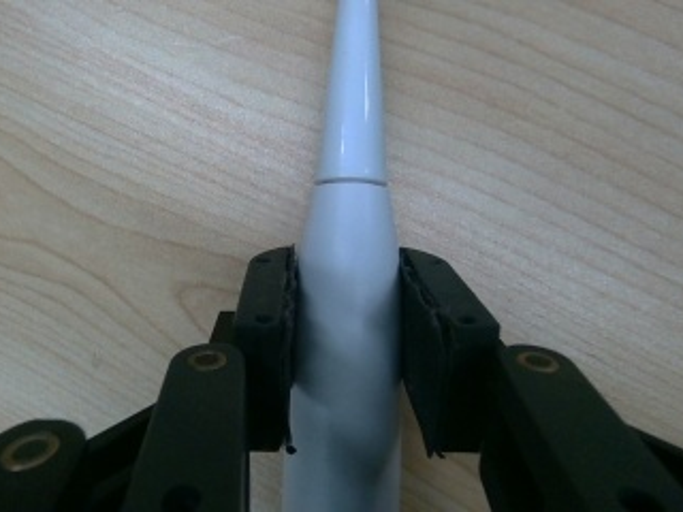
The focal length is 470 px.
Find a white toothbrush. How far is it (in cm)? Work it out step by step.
Position in the image: (344, 214)
Opposite edges: (298, 254), (398, 259)
Span in pixels = √((398 − 298)² + (259 − 254)²) = 100 px
Real span ≈ 1.9 cm
Distance = focal length × real span ÷ span in pixels = 470 × 1.9 ÷ 100 = 8.9 cm
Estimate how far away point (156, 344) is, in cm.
11.6
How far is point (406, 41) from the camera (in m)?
0.114
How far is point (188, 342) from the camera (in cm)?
11.5
